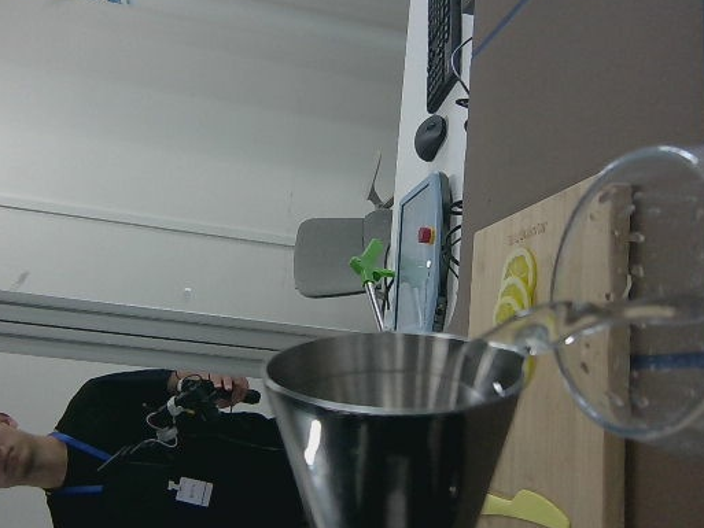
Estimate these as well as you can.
how much further back is pixel <128, 147> compared to pixel <600, 11>
Around 2.05 meters.

depth check: pixel <80, 520> beyond pixel <308, 276>? (Y/N)
N.

Estimate depth: pixel <210, 399>.
Around 1.27 meters.

Tell me the distance between the camera and pixel <535, 254>.
Around 0.55 meters.

Depth reading at pixel <341, 257>?
Around 2.16 meters.

